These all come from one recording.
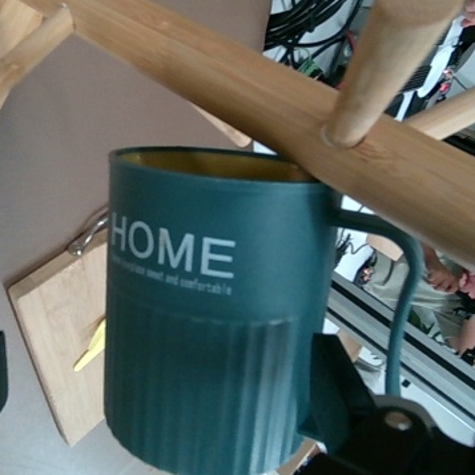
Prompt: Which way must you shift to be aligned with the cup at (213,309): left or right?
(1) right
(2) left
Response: (1) right

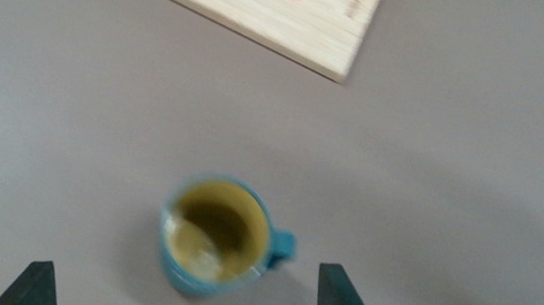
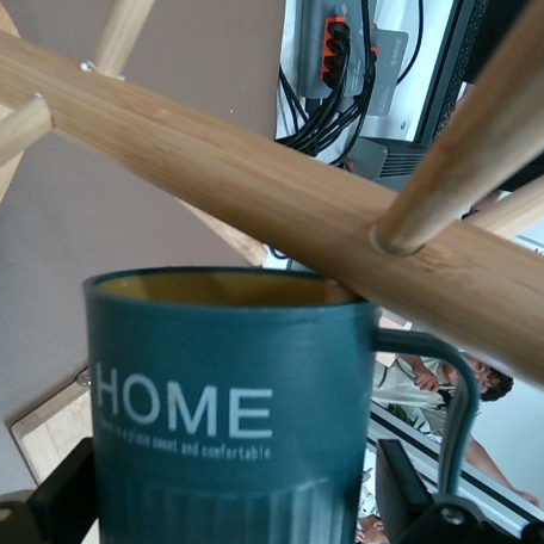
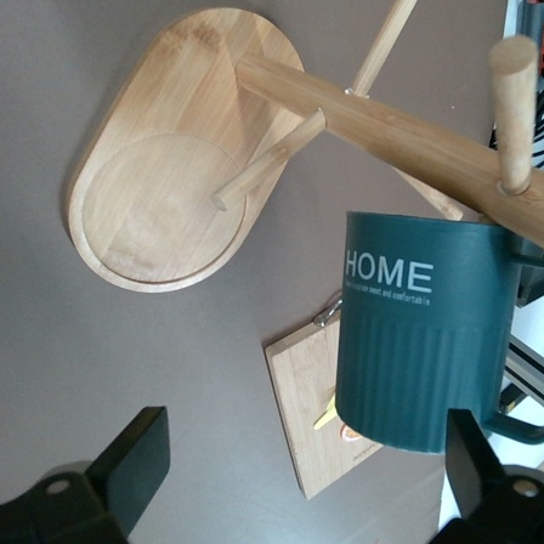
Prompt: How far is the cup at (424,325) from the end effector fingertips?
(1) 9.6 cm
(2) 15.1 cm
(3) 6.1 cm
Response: (3) 6.1 cm

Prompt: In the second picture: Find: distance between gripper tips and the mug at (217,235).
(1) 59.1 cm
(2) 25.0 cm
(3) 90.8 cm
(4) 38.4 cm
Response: (2) 25.0 cm

